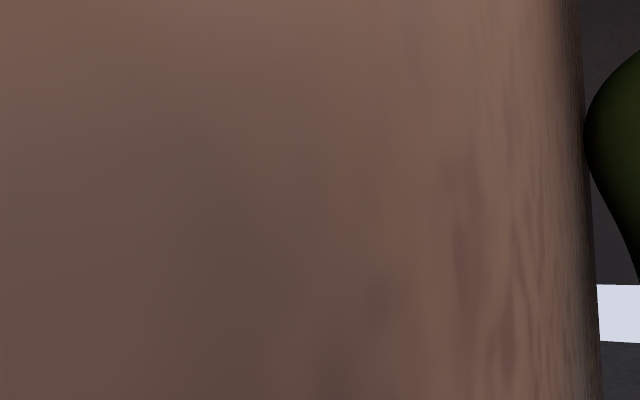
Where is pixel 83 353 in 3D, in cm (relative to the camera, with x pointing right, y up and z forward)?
(-2.6, -1.7, 6.0)

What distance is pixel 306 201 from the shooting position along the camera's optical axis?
107 mm

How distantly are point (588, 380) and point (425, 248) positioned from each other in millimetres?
1114

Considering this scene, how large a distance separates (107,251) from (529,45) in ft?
1.58

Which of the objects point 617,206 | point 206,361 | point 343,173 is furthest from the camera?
point 617,206

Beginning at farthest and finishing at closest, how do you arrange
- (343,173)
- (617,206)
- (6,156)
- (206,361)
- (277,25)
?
(617,206)
(343,173)
(277,25)
(206,361)
(6,156)

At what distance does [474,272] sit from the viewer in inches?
9.25

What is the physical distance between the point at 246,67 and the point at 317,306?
0.05 metres

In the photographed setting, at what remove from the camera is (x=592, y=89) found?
501.5 cm

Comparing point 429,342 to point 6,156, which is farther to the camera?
point 429,342

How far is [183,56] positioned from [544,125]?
0.54 meters

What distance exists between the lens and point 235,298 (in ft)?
0.28

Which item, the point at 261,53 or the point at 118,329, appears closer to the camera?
the point at 118,329

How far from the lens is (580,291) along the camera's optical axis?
1009 millimetres

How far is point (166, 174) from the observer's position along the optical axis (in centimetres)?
7.3

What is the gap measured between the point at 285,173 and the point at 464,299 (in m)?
0.14

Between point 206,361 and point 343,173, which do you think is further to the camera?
point 343,173

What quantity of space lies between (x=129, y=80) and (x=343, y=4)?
73 millimetres

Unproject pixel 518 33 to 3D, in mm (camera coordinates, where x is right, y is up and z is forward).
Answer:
(152, 127, 411)

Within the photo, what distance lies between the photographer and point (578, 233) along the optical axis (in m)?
1.06

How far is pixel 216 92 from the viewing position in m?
0.08

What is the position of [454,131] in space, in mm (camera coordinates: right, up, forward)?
(54, 28, 217)

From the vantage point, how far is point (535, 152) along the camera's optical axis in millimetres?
470
